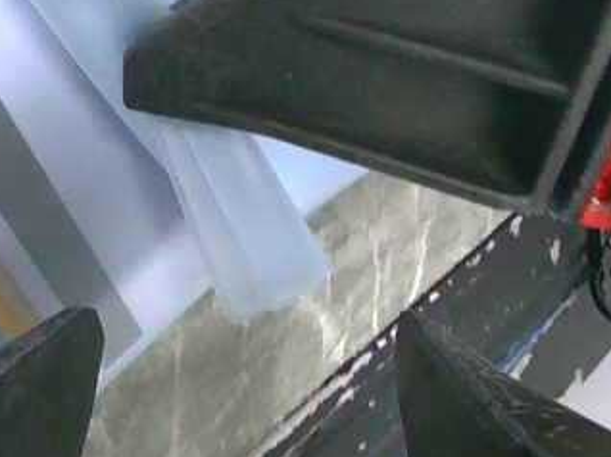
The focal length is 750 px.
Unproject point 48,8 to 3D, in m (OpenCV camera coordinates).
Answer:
(-0.053, -0.046, 0.155)

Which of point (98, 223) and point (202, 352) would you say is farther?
point (202, 352)

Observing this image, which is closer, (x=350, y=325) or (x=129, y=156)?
(x=129, y=156)

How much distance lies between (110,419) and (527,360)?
0.704 ft

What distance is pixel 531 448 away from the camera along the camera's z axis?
0.276 ft

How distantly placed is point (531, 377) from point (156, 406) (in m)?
0.207

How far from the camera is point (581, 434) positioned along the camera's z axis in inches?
3.53

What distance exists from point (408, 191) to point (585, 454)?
0.616 feet

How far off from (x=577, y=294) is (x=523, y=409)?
0.293 meters

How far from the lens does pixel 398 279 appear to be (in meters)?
0.272

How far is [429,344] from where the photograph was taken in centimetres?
13.1

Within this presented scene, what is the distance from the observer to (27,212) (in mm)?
166

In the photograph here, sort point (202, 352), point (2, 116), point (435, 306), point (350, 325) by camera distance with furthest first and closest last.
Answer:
1. point (435, 306)
2. point (350, 325)
3. point (202, 352)
4. point (2, 116)

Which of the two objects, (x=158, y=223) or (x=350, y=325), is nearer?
(x=158, y=223)

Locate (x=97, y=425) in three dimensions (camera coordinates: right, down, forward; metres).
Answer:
(-0.054, 0.051, 0.191)

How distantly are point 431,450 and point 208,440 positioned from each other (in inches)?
4.43

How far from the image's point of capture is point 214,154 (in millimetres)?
155

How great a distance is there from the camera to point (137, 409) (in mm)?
199

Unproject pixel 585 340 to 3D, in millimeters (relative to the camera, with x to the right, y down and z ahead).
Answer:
(142, 57, 388)

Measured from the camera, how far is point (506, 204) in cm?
13.6

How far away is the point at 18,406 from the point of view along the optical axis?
0.108 metres

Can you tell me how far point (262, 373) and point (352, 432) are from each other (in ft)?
0.180

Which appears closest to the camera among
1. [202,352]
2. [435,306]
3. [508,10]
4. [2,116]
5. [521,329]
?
[508,10]
